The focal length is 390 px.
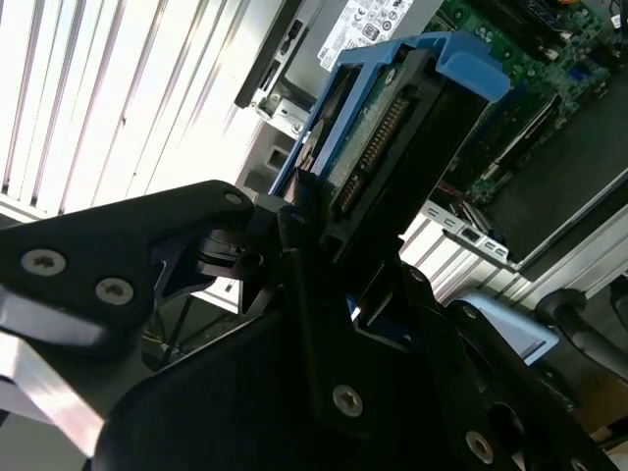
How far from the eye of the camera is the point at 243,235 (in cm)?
11.1

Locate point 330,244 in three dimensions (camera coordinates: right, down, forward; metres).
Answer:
(0.006, 0.003, 0.122)

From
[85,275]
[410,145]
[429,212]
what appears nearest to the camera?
[85,275]

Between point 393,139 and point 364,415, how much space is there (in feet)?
0.247

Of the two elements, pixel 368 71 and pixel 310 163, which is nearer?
pixel 368 71

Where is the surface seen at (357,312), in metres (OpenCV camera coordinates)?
(0.015, 0.026, 0.126)

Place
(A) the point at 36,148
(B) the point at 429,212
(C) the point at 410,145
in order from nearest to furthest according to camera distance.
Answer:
(C) the point at 410,145 < (B) the point at 429,212 < (A) the point at 36,148

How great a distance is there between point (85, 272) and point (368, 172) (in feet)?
0.260

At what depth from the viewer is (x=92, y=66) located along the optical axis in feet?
1.552

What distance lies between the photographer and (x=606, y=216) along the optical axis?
0.374m

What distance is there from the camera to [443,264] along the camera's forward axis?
627 mm

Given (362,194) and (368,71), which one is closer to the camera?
(362,194)

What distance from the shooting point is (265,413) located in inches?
2.51

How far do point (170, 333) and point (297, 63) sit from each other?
1495 mm

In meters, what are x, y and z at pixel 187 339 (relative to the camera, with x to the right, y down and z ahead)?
(-0.521, 0.442, 1.629)

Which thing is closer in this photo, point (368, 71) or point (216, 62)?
point (368, 71)

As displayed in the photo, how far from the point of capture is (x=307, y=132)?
216 mm

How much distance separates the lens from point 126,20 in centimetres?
44.6

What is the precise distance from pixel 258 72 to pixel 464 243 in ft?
0.919

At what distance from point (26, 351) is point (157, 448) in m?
0.030

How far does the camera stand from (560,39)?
419mm

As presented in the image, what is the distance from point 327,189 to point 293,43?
211 mm

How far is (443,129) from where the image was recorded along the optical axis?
0.106 metres
